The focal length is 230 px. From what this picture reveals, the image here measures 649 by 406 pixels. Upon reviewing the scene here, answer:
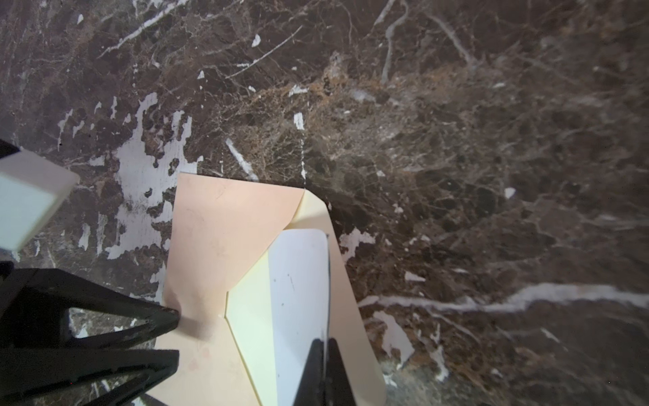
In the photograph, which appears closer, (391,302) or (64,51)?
(391,302)

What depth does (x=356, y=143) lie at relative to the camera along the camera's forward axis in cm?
13.5

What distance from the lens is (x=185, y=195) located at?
0.176 meters

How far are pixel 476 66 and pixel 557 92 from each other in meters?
0.037

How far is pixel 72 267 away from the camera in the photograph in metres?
0.218

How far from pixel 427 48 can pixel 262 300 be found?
0.563ft

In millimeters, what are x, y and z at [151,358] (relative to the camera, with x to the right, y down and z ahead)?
(-98, 83, 130)

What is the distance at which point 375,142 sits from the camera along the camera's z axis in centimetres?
13.2

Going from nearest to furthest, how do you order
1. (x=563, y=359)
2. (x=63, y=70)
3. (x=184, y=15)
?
(x=563, y=359) → (x=184, y=15) → (x=63, y=70)

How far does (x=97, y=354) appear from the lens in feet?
0.373

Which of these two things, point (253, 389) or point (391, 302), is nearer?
point (391, 302)

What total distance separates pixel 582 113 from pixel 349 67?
0.115 meters

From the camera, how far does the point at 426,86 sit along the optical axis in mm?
124

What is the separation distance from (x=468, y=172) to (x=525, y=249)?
0.042 m

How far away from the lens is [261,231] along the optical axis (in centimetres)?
15.2

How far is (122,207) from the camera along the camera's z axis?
199mm

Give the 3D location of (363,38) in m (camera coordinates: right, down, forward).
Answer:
(0.024, -0.094, 0.138)

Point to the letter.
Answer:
(298, 281)
